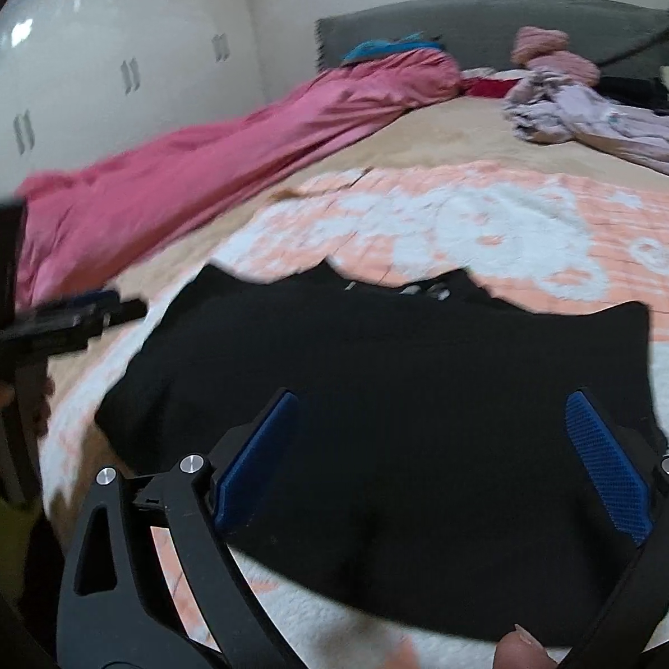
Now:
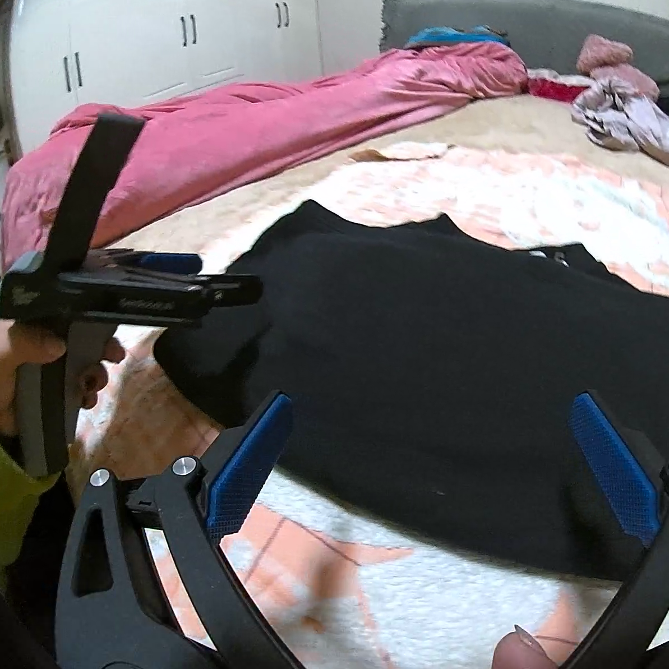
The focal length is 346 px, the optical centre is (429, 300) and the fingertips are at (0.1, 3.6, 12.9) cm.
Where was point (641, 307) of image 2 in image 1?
[526, 333]
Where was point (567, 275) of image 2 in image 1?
[443, 308]
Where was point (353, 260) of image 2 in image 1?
[246, 319]
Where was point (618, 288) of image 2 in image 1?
[502, 314]
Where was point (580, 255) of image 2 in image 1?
[461, 282]
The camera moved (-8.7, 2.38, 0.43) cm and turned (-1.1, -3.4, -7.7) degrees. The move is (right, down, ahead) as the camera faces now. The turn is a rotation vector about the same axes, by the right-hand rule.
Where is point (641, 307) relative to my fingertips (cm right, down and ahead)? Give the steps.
In image 1: (526, 333)
Lens distortion: too large to triangulate
Estimated depth ≈ 23.4 cm
Right of the camera ≈ 16.6 cm
Down from the camera ≈ 0.5 cm
From the fingertips = (right, down, depth) - fingertips = (16.6, 0.5, 23.4) - (0.1, 3.6, 12.9) = (16.5, -3.1, 10.5) cm
Is that point where the fingertips would close? no
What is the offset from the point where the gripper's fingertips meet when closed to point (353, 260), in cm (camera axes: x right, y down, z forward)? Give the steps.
In image 1: (246, 319)
Lens distortion: too large to triangulate
Estimated depth ≈ 27.0 cm
Right of the camera ≈ -6.1 cm
Down from the camera ≈ -3.2 cm
From the fingertips = (right, down, depth) - fingertips = (-6.1, -3.2, 27.0) - (0.1, 3.6, 12.9) = (-6.2, -6.8, 14.1) cm
Is that point where the fingertips would close? no
